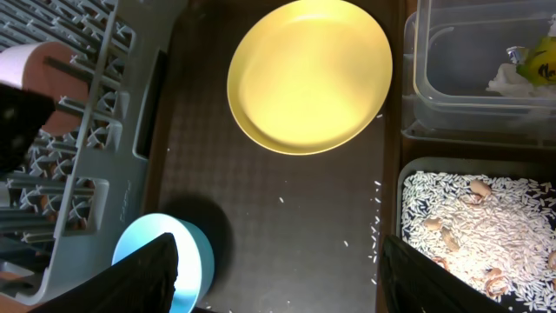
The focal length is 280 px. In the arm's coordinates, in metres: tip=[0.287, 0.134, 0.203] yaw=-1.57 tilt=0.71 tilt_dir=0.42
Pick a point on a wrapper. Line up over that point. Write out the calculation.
Wrapper: pixel (542, 60)
Going straight down, the gripper lands at: (344, 229)
Offset right in the image ≈ 0.161 m
Offset up in the image ≈ 0.131 m
Image right, in the arm's axes = (cos(yaw), sin(yaw)) = (cos(-1.57), sin(-1.57)) = (0.001, -1.000)
Image up, in the arm's axes = (-sin(yaw), cos(yaw)) = (1.000, 0.001)
Move = offset right × image right + offset up × image up = 0.161 × (0.001, -1.000) + 0.131 × (1.000, 0.001) = (0.131, -0.161) m
New position = tip + move = (0.287, 0.134) + (0.131, -0.161) = (0.418, -0.027) m
Distance to move = √(0.131² + (-0.161)²) = 0.208 m
Lined up before the move (within 0.02 m)? 0.208 ≥ 0.02, so no
